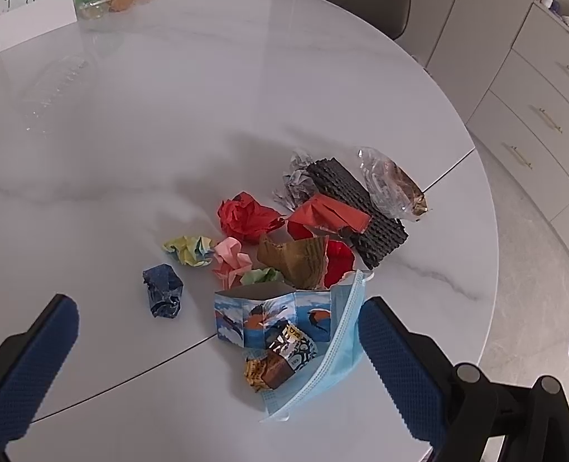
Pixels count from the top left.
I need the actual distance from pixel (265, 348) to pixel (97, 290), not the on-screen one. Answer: 17.5 cm
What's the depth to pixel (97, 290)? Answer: 30.4 cm
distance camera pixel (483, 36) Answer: 141.7 cm
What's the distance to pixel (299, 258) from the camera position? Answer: 29.6 cm
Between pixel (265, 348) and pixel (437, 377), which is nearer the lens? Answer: pixel (437, 377)
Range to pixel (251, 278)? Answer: 32.1 cm
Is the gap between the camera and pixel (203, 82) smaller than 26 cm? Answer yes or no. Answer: no
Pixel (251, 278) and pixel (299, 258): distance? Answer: 5.4 cm
